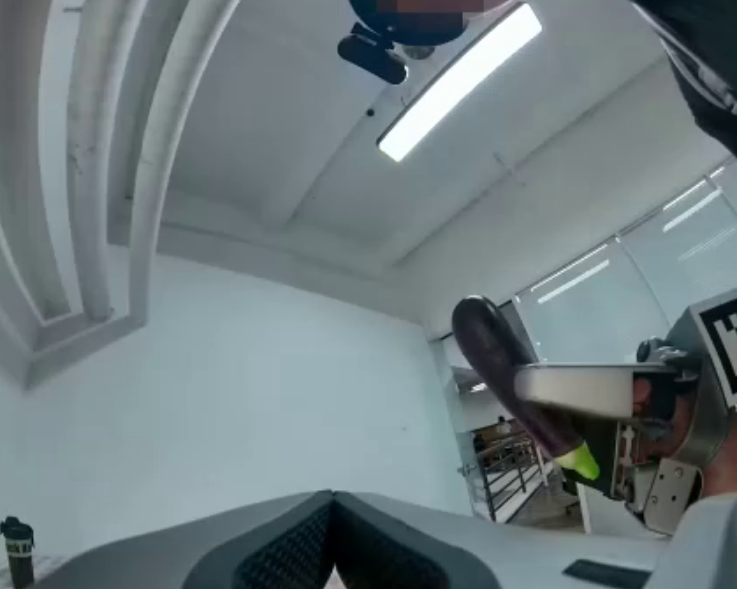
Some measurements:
| closer one (the surface at (199, 192), the surface at (456, 218)) | surface at (199, 192) |
| estimated depth of the surface at (528, 138) (centimeters) | 220 |
| depth of the surface at (500, 130) (centimeters) | 215 |
| the surface at (257, 454) distance from viewpoint (centimeters) | 95 |
| the surface at (160, 399) depth from viewpoint (centimeters) | 82 |
| the surface at (199, 192) → the surface at (456, 218) length (centimeters) | 255 |
| the surface at (528, 138) distance from the surface at (257, 454) (centimeters) | 315 |
